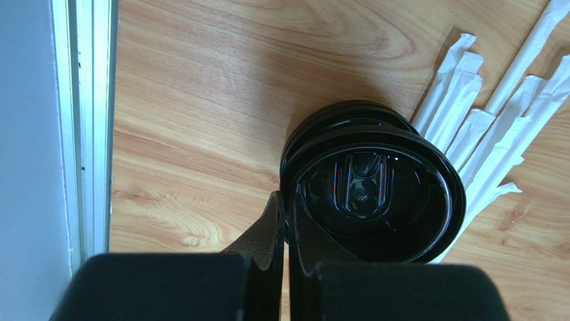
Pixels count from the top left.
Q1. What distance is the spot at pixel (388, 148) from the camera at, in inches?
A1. 5.4 in

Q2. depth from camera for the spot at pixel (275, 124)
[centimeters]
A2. 19.1 cm

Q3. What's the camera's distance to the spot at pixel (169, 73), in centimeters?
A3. 16.9 cm

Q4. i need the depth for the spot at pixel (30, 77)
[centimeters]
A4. 18.5 cm

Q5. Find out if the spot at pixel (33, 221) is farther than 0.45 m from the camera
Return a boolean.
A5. false

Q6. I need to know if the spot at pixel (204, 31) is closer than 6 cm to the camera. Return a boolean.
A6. false

